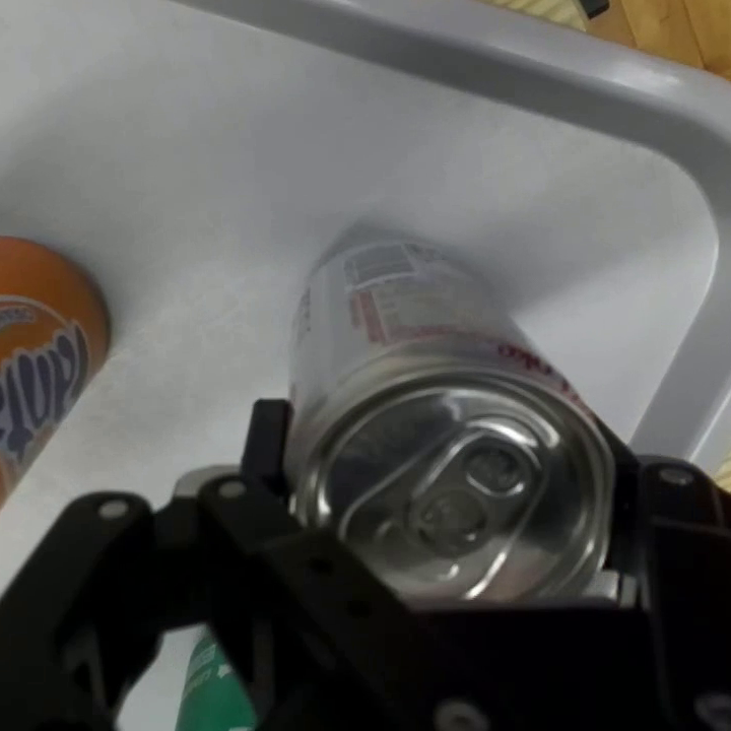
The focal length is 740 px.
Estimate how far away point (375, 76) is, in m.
0.200
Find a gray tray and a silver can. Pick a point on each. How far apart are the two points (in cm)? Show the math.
Gray tray: at (146, 133), depth: about 21.0 cm
Silver can: at (449, 460), depth: about 13.4 cm
Difference in the image plane: about 10.7 cm
Depth difference = 21.0 - 13.4 = 7.6 cm
Total distance = sqrt(difference in the image plane^2 + depth difference^2) = sqrt(10.7^2 + 7.6^2) = 13.1 cm
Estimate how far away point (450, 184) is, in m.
0.210
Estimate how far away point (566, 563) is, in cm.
13.6
